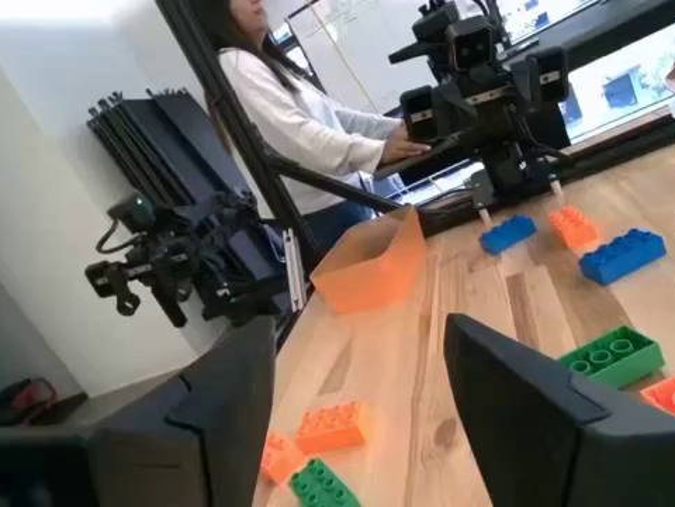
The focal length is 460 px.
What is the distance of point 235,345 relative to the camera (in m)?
0.088

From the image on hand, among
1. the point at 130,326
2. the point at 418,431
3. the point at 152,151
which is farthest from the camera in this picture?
the point at 130,326

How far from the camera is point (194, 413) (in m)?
0.062

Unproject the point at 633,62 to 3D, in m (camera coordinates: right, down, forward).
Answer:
(1.753, -1.131, 2.747)

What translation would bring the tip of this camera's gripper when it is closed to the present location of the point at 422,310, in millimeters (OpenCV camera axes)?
(94, 49, 438)

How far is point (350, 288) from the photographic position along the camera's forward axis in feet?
2.021

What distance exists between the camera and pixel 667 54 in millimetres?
2719

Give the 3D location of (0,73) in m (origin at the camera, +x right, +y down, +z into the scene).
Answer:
(-1.859, -0.989, 2.428)

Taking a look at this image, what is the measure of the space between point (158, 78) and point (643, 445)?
367.8cm

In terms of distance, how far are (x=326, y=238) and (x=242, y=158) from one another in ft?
0.708

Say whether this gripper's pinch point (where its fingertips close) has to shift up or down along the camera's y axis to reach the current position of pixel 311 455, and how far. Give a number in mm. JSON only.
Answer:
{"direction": "down", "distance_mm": 162}

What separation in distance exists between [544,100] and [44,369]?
365.0cm

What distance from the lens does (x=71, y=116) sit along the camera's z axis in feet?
8.747

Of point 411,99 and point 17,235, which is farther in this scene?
point 17,235

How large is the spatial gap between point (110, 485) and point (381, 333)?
517 mm

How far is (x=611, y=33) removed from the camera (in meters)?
0.936

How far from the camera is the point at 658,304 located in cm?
36.9

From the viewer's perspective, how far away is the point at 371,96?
10.687 feet

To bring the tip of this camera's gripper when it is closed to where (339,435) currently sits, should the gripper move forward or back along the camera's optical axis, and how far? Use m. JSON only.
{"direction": "forward", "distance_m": 0.284}

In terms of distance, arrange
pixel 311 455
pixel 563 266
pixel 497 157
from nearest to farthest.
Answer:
pixel 311 455 < pixel 563 266 < pixel 497 157

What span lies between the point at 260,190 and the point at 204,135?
100.18 inches

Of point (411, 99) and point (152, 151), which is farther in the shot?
point (152, 151)

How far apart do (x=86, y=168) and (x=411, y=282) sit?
8.663 feet

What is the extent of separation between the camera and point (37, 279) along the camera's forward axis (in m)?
2.897

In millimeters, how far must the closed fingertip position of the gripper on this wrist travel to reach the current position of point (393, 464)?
284

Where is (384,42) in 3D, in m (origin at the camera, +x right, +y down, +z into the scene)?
(0.317, -1.431, 3.113)
